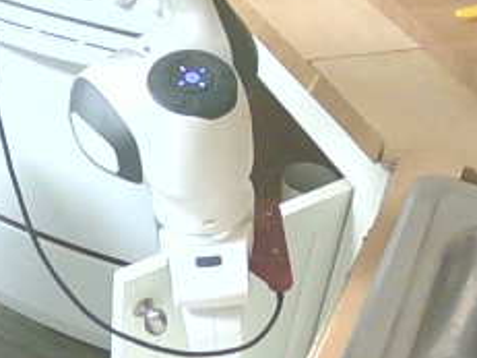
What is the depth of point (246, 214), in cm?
67.7
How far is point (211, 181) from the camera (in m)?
0.629
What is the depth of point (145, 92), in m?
0.613
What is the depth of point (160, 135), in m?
0.617
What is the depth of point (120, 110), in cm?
65.2
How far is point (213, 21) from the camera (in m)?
0.709
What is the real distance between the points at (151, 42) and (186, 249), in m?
0.179
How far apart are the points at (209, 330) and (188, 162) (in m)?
0.150
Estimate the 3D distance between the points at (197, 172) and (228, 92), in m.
0.066
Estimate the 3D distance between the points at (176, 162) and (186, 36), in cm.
13.8
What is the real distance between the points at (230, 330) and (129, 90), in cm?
21.5
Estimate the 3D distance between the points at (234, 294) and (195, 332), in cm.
4.9
